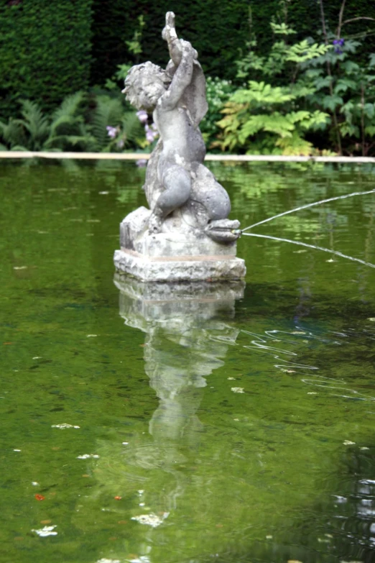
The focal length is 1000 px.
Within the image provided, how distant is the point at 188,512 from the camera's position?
356 centimetres

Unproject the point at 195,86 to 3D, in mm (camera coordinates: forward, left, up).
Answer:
(7484, -57, 1460)

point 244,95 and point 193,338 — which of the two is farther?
point 244,95

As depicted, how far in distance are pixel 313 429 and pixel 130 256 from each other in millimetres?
3469

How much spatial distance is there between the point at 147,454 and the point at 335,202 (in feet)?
25.2

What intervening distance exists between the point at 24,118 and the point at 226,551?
15.2 meters

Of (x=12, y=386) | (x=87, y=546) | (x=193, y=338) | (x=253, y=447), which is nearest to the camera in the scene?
(x=87, y=546)

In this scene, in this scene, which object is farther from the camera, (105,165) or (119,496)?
(105,165)

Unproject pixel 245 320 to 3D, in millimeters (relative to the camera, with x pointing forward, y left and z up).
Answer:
(6305, -365, -245)

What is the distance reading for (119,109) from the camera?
1761 centimetres

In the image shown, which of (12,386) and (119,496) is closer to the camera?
(119,496)

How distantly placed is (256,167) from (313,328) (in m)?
8.94

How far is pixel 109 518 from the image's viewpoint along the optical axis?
3492 mm

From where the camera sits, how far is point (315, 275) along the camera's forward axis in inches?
300

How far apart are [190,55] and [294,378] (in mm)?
3053

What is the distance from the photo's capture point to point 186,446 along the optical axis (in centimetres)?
416

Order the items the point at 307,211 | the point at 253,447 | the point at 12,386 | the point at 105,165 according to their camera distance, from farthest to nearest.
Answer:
1. the point at 105,165
2. the point at 307,211
3. the point at 12,386
4. the point at 253,447

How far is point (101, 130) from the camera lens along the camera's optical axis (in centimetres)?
1747

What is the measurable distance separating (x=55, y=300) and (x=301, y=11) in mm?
12438

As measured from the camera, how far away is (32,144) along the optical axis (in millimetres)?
17438

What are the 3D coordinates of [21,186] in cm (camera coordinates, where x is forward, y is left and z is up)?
(1250, 208, 119)

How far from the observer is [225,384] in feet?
16.4

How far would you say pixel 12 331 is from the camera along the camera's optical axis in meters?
6.00
